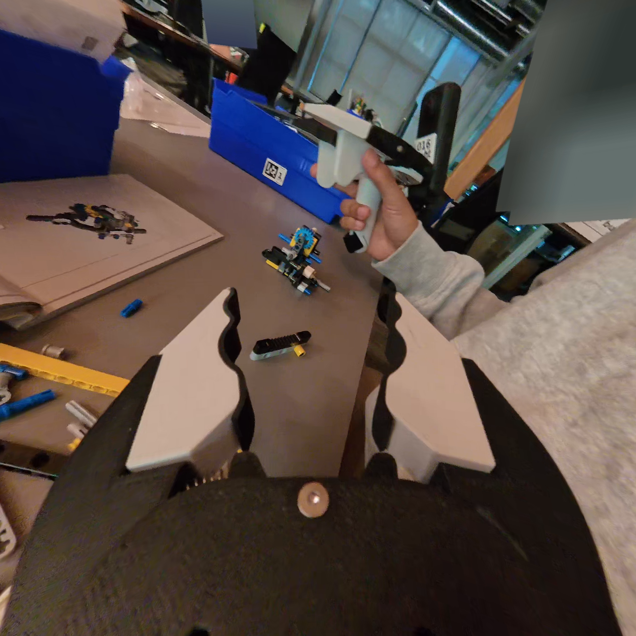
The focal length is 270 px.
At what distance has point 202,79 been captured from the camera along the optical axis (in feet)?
7.189

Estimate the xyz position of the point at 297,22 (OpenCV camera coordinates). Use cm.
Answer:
(-35.0, -499.0, 450.9)

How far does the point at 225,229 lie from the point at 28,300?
0.693ft

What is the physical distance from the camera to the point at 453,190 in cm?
244.5

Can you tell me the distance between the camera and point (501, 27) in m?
4.149

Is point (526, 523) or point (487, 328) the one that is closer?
point (526, 523)

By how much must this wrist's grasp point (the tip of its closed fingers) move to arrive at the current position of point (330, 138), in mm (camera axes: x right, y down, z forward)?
(14, -193, 155)

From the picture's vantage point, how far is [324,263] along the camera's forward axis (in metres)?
0.386

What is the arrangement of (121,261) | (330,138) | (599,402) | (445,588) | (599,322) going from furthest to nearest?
1. (330,138)
2. (121,261)
3. (599,322)
4. (599,402)
5. (445,588)

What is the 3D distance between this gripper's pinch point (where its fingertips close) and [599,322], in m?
0.193

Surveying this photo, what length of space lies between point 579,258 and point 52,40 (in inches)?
17.26

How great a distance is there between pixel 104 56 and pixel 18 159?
108mm

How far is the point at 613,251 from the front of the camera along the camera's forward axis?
0.202 m

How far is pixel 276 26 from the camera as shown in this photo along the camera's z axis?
15.061 ft

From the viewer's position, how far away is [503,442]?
64 mm

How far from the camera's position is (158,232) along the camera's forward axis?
0.255 m

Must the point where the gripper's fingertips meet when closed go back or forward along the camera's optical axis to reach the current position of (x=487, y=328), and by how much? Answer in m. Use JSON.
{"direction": "forward", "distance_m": 0.104}

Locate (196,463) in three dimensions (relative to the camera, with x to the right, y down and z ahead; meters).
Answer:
(-0.028, 0.033, 0.061)

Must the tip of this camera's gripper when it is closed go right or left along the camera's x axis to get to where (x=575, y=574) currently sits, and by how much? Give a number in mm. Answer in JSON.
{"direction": "right", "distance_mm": 43}

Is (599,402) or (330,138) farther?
(330,138)

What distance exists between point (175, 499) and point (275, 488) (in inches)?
0.73

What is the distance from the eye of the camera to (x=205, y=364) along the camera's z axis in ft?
0.282

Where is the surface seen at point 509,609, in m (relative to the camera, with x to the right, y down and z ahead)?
(0.028, 0.042, 0.039)

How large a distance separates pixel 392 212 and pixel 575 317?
0.640 feet

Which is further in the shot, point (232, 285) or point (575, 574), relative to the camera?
point (232, 285)

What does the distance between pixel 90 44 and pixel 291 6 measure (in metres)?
6.500

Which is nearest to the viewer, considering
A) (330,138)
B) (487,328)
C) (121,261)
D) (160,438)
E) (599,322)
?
(160,438)
